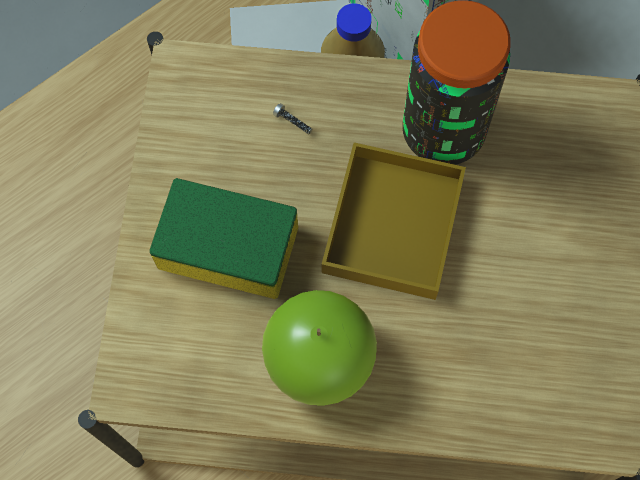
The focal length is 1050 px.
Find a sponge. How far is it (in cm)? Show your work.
Location: (225, 238)
Endpoints: (159, 221), (290, 254)
Apparent size = √((290 − 159)² + (254 − 221)²) = 135 px
Physical size ≈ 9.9 cm
Distance from the camera = focal length × physical size ÷ apparent size = 1050 × 9.9 ÷ 135 = 77.0 cm
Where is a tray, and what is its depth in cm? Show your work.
Location: (393, 221)
Endpoints: (378, 286), (408, 154)
Apparent size = √((408 − 378)² + (286 − 154)²) = 135 px
Physical size ≈ 10.6 cm
Distance from the camera = focal length × physical size ÷ apparent size = 1050 × 10.6 ÷ 135 = 82.4 cm
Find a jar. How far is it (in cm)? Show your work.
Location: (455, 81)
Endpoints: (410, 70), (500, 91)
Apparent size = √((500 − 410)² + (91 − 70)²) = 92 px
Physical size ≈ 6.4 cm
Distance from the camera = focal length × physical size ÷ apparent size = 1050 × 6.4 ÷ 92 = 73.0 cm
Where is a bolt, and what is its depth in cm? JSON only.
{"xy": [290, 118], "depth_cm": 83.1}
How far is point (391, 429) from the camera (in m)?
0.75
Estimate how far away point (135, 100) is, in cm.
108.1
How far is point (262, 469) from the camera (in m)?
0.94
